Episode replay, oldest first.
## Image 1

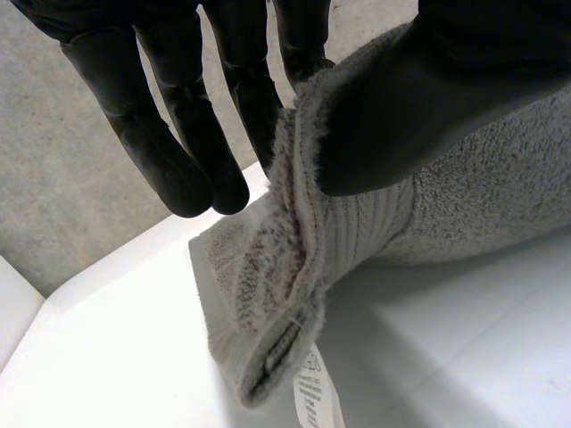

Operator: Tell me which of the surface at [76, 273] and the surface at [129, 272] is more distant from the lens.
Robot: The surface at [76, 273].
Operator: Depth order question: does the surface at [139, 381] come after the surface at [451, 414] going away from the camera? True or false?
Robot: True.
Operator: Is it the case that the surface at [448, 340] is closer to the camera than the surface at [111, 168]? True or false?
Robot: True.
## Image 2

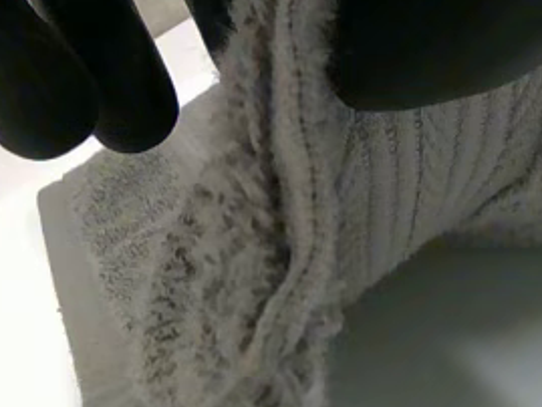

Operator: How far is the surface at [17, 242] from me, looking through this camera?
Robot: 40.9 cm.
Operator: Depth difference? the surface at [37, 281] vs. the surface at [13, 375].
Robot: 5.7 cm.
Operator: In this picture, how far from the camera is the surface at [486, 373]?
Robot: 19.0 cm.
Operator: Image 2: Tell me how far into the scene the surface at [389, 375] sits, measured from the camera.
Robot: 20.5 cm.
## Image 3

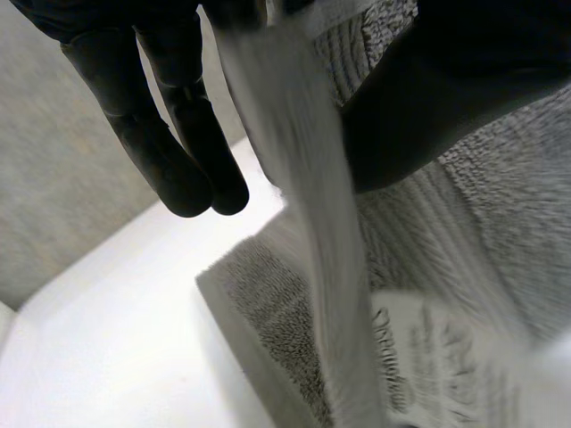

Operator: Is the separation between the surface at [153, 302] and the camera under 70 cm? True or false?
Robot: True.
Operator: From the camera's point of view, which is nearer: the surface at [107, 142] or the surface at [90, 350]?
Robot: The surface at [90, 350].
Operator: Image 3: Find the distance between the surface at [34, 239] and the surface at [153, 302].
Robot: 34.7 cm.
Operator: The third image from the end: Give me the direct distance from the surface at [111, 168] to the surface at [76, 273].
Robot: 19.3 cm.
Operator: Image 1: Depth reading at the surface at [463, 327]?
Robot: 16.3 cm.
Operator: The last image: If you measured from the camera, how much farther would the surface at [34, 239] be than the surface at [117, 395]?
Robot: 29.2 cm.
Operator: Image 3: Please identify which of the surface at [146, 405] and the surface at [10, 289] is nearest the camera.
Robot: The surface at [146, 405].
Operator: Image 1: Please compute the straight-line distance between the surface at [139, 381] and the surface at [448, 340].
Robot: 21.4 cm.
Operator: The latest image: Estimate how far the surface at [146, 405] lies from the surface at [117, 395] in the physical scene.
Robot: 4.0 cm.
